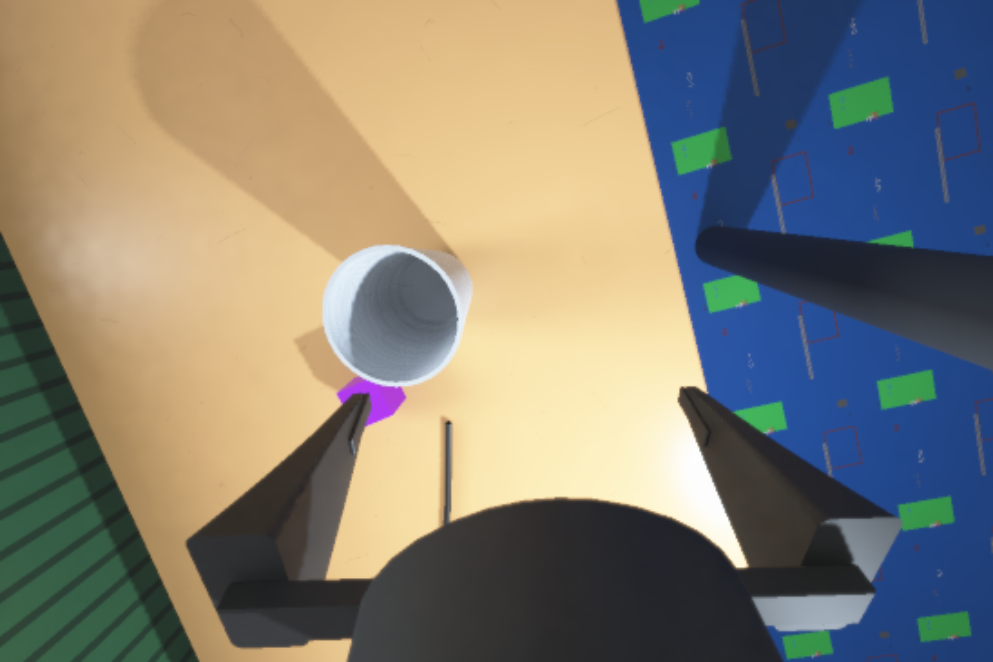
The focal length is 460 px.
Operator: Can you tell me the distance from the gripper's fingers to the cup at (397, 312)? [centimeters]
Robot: Right now, the cup at (397, 312) is 24.0 centimeters from the gripper tips.
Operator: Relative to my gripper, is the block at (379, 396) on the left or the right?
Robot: Horizontally, the block at (379, 396) is offset from the gripper to the left.
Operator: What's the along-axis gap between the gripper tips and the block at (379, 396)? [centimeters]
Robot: Projected onto the approach axis, the distance from the fingertips to the block at (379, 396) comes to 18.3 centimeters.
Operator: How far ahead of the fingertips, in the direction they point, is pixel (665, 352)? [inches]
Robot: The fingertips would come level with pixel (665, 352) after a forward move of 7.7 inches.
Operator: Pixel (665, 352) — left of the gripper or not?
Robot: No
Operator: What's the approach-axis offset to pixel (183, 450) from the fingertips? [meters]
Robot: To be level with pixel (183, 450), the gripper must still advance 0.224 meters.
